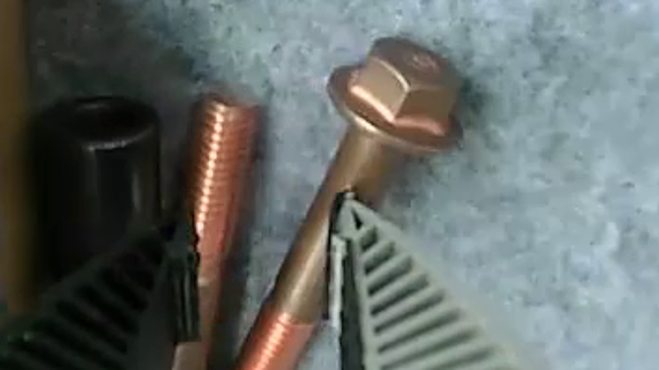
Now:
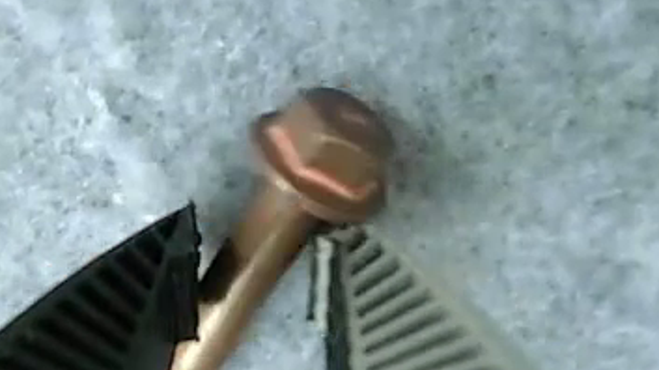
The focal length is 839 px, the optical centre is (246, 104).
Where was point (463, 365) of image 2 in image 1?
on the gripper
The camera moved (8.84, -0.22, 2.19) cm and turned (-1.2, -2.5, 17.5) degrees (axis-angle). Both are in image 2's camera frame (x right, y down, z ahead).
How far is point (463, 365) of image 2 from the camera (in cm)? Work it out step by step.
Same point in image 1: it moves with the camera, so can't triangulate
Depth ~ 9.2 cm
